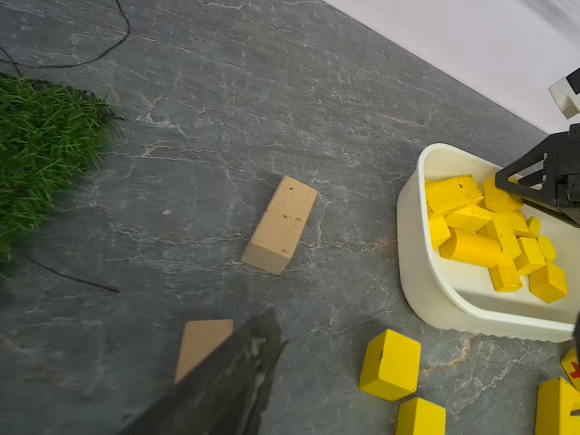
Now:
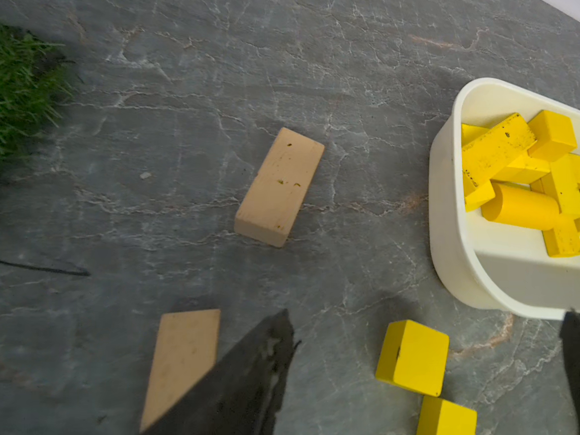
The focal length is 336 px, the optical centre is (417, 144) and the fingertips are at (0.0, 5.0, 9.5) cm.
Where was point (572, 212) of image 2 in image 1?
[511, 252]
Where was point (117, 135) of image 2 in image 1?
[144, 179]
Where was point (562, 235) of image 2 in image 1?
[504, 271]
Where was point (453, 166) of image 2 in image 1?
[419, 205]
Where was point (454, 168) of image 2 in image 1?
[421, 206]
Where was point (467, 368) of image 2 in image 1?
[435, 382]
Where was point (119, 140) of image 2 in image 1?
[145, 183]
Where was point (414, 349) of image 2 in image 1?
[394, 352]
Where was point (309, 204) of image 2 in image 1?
[301, 240]
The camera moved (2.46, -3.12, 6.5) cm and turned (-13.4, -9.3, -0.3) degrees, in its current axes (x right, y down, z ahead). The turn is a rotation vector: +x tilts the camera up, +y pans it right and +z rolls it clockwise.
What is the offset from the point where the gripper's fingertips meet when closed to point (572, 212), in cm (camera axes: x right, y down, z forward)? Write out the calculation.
In image 1: (511, 252)
Lens distortion: small, but non-square pixels can throw off triangulation
Depth by eye ≈ 29.1 cm
Right of the camera ≈ 13.4 cm
Down from the camera ≈ 5.5 cm
From the fingertips = (right, down, depth) - fingertips = (13.4, 5.5, 29.1) - (0.0, 5.0, 9.5) = (13.4, 0.5, 19.6) cm
Between the fingers? no
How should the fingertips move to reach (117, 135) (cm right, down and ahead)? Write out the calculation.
In image 1: (144, 179)
Lens distortion: small
With the camera's turn undone = (144, 179) rotated by (13.4, 9.3, 0.3) degrees = (224, 99)
Shift in x = 224 - 117 = 107 px
Pixels from centre = 224 - 417 = -193 px
Depth = (focal length × move right - pixels from centre × move ahead) / shift = (336 × 2.46 - (-193) × 6.5) / 107 = (826.56 - (-1254.5)) / 107 = 2081.06 / 107 = 19.4 cm
Right of the camera = (x - centre x) × depth / focal length = (117 - 417) × 19.4 / 336 = -17.3 cm
Down from the camera = (y - centre y) × depth / focal length = (135 - 144) × 19.4 / 336 = -0.5 cm
From the fingertips = (right, down, depth) - fingertips = (-17.3, -0.5, 19.4) - (0.0, 5.0, 9.5) = (-17.3, -5.5, 9.9) cm
Between the fingers? no
